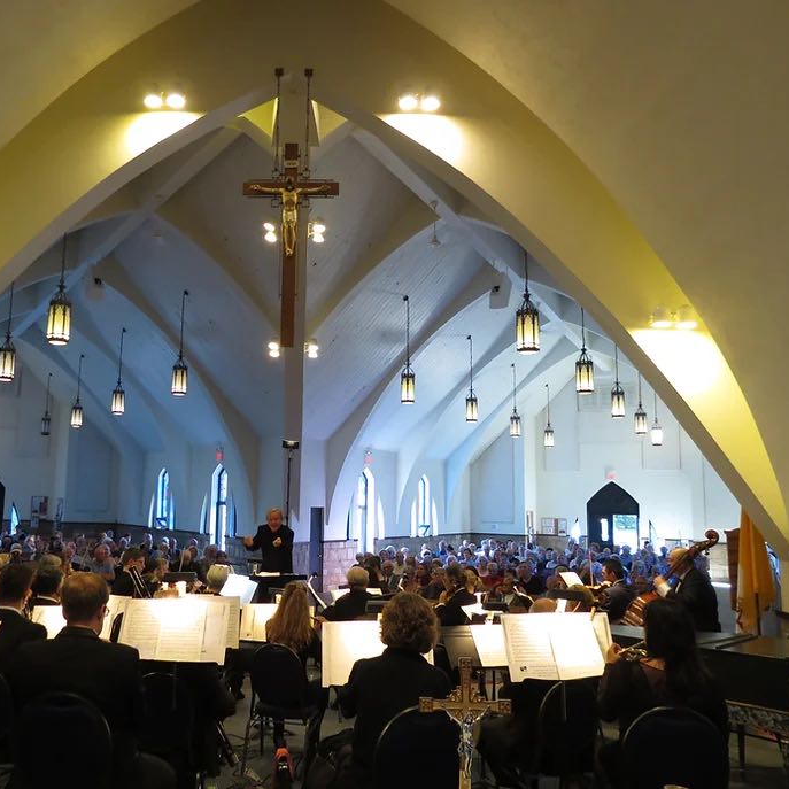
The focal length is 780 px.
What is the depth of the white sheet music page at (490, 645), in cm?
454.7
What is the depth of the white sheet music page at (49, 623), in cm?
500.4
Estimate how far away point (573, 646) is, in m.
4.04
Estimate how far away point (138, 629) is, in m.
4.34
